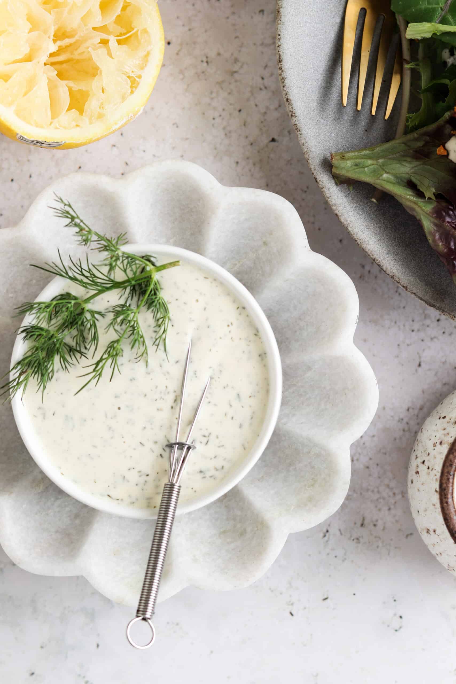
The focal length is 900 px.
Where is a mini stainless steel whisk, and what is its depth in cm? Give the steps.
Location: (165, 518)
Edges: (137, 646), (189, 345)
Size in the image = √((189 - 137)² + (646 - 345)²) = 305 px
Real size ≈ 10.9 cm
Distance from the camera = focal length × real size / size in the image = 900 × 10.9 / 305 = 32.2 cm
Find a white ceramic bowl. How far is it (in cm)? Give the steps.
Location: (236, 470)
Edges: (60, 486), (259, 308)
Size in the image = √((259 - 60)² + (486 - 308)²) = 267 px
Real size ≈ 10.0 cm
Distance from the camera = focal length × real size / size in the image = 900 × 10.0 / 267 = 33.7 cm
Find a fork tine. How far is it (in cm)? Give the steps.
Location: (381, 60)
Edges: (373, 115), (389, 16)
Size in the image = √((389 - 373)² + (115 - 16)²) = 100 px
Real size ≈ 3.9 cm
Distance from the camera = focal length × real size / size in the image = 900 × 3.9 / 100 = 35.1 cm
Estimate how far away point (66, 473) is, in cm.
33.4
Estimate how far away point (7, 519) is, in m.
0.344
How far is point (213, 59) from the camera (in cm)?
38.0
